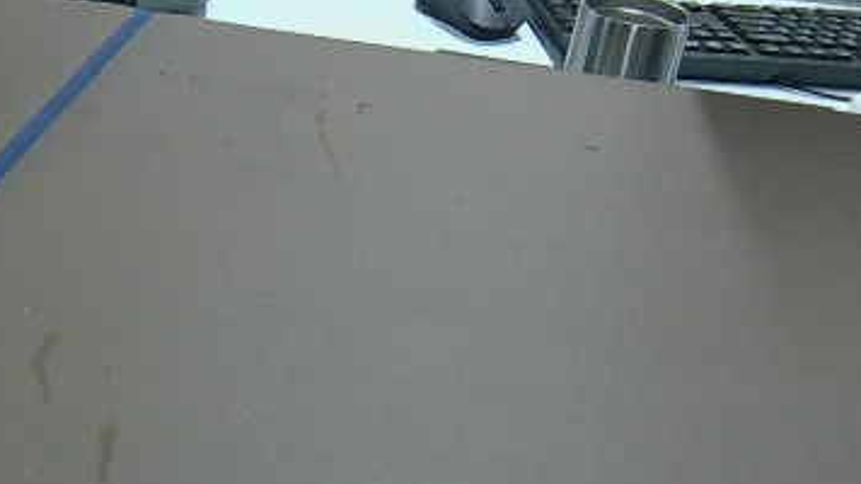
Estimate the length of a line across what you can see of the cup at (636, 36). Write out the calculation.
Physical span ≈ 5.5 cm
Endpoints: (573, 28), (683, 43)
Span in pixels = sqrt((683 - 573)^2 + (43 - 28)^2) = 111 px
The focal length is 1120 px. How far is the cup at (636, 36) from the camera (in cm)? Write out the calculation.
Depth = focal length * physical span / span in pixels = 1120 * 5.5 / 111 = 55.5 cm
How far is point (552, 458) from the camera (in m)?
0.310
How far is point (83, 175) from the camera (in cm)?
42.2
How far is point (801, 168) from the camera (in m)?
0.478
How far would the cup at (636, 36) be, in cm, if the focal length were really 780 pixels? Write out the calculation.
Depth = focal length * physical span / span in pixels = 780 * 5.5 / 111 = 38.6 cm
